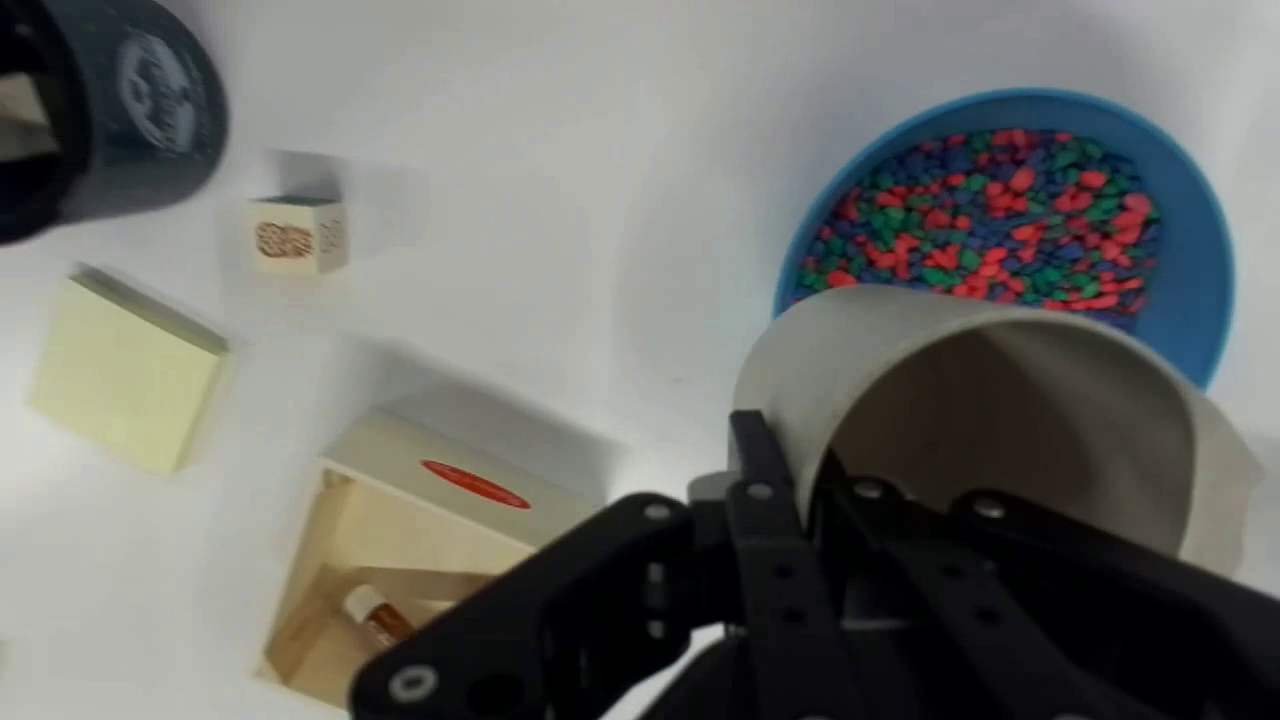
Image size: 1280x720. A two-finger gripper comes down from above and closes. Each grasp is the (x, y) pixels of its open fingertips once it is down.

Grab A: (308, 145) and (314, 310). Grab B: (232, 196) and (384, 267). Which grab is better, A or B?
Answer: A

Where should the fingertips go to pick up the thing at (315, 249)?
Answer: [[307, 158], [312, 298]]

